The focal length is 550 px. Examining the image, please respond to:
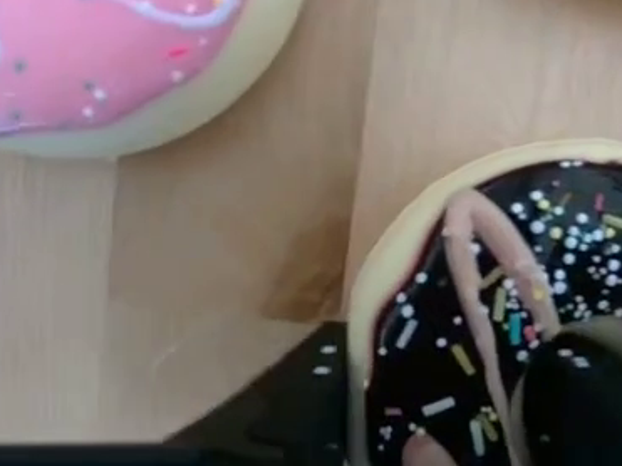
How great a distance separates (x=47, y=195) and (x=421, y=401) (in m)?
0.070

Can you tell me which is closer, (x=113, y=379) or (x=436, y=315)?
(x=436, y=315)

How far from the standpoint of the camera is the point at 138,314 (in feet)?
0.315

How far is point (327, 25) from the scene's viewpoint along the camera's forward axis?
0.286 feet

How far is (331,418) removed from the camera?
0.076 metres

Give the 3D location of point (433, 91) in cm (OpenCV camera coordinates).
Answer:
(2.0, -2.3, 8.6)

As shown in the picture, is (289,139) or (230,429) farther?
(289,139)

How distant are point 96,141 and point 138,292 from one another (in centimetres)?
2.6

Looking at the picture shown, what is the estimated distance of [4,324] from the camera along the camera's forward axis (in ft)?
0.326

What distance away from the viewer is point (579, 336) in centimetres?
7.3

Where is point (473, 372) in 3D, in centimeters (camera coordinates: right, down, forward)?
(2.4, 2.1, 7.7)

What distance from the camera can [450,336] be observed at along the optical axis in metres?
0.077

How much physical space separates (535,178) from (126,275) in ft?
0.223

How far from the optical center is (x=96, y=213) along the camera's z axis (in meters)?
0.095

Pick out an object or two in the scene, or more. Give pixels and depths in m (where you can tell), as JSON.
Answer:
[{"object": "chocolate sprinkled donut", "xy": [597, 322], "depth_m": 0.072}, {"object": "pink-iced donut", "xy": [61, 29]}]

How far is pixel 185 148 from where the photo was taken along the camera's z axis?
0.304ft

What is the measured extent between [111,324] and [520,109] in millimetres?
77
